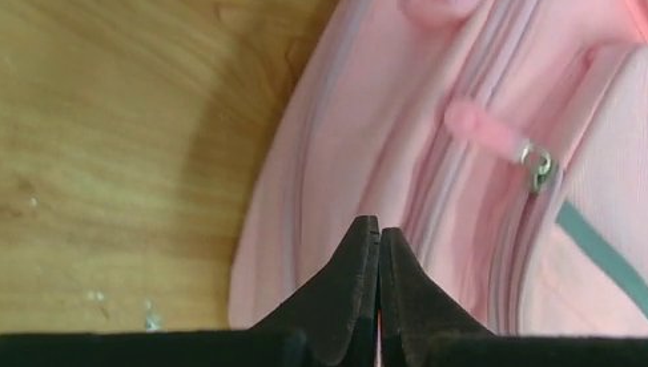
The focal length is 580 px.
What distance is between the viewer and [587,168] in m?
0.199

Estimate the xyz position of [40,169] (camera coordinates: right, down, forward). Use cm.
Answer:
(-11.3, -0.6, 24.1)

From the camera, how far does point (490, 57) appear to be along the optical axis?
19.6 centimetres

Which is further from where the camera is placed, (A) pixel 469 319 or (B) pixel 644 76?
(B) pixel 644 76

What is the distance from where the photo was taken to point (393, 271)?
107 millimetres

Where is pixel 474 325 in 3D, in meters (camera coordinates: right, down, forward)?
(0.022, 0.020, 0.082)

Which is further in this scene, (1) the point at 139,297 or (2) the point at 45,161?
(1) the point at 139,297

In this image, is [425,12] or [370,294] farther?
[425,12]

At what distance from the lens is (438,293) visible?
0.316ft

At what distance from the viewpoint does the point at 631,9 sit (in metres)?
0.223

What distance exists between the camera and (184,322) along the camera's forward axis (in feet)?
0.946

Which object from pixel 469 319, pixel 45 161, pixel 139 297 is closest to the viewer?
pixel 469 319

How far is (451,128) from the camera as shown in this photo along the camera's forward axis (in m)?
0.192

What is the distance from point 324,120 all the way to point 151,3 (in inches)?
3.63

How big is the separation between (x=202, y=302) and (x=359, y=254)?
190 mm

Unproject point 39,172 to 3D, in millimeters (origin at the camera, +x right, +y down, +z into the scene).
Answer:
(-113, -5, 241)

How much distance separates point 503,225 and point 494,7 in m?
0.078

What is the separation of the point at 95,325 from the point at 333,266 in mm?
191

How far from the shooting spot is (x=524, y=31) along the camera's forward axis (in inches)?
7.76

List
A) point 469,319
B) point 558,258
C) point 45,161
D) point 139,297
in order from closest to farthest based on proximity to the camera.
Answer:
1. point 469,319
2. point 558,258
3. point 45,161
4. point 139,297

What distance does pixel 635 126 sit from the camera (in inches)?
8.44

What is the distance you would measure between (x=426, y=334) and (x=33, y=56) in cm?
21.0

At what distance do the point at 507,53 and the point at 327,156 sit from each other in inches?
3.04
